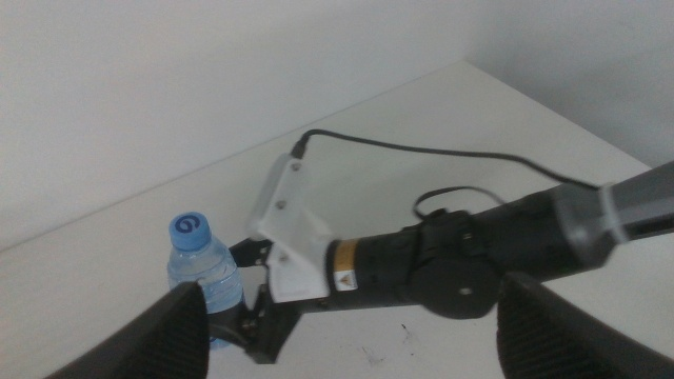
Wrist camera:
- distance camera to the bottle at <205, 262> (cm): 39.7
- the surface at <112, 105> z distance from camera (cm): 56.1
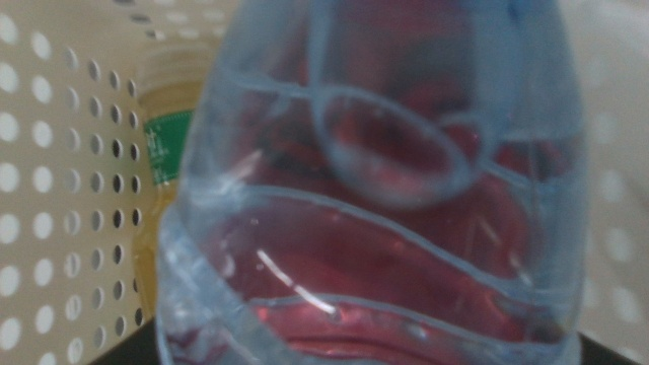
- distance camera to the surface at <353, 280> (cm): 15.6
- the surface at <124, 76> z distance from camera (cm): 21.4
